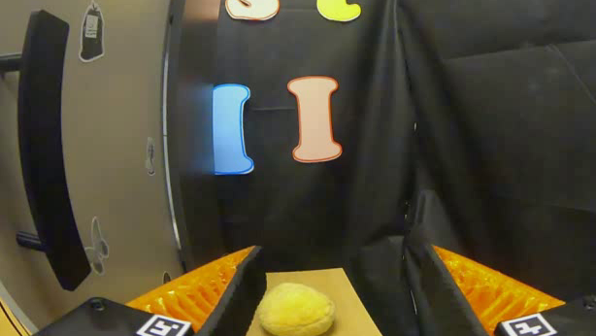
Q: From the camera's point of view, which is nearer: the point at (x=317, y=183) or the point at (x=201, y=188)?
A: the point at (x=201, y=188)
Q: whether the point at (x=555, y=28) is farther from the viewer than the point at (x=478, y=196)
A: no
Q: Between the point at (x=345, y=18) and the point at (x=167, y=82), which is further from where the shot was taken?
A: the point at (x=345, y=18)
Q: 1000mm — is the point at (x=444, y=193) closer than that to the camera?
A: yes
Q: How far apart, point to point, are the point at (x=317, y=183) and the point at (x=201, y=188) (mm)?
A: 458mm
